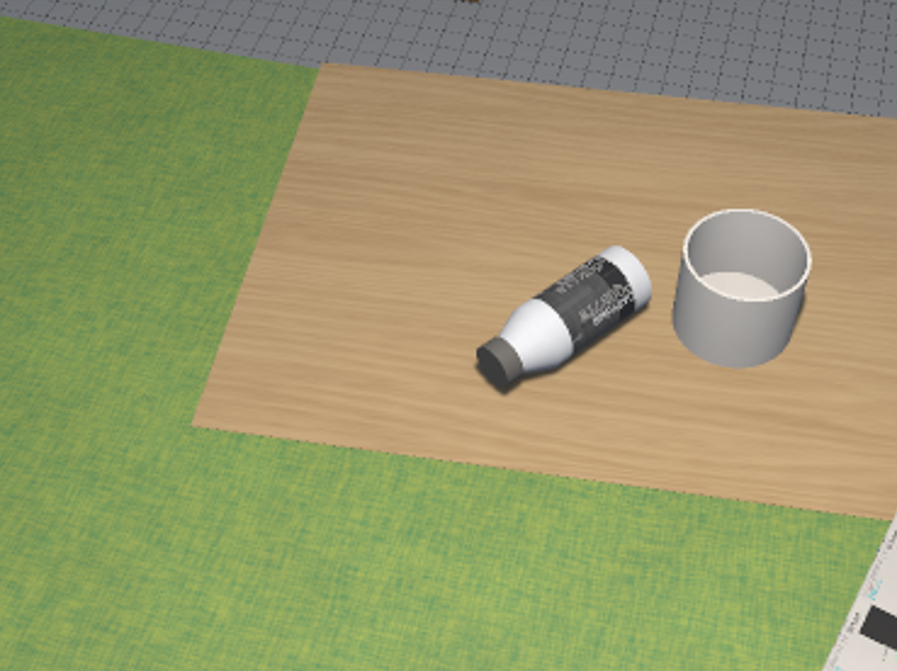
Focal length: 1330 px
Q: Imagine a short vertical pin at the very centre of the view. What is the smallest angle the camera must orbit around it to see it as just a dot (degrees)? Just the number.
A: 39
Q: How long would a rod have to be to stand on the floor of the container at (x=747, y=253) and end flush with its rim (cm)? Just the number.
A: 5.8
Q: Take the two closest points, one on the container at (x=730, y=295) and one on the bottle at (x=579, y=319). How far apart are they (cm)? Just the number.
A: 1.5
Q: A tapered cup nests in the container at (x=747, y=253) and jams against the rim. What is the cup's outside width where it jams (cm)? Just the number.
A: 7.4
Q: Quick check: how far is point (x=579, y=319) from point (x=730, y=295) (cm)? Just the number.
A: 9.3
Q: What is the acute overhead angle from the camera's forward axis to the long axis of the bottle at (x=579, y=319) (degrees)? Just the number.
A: 52
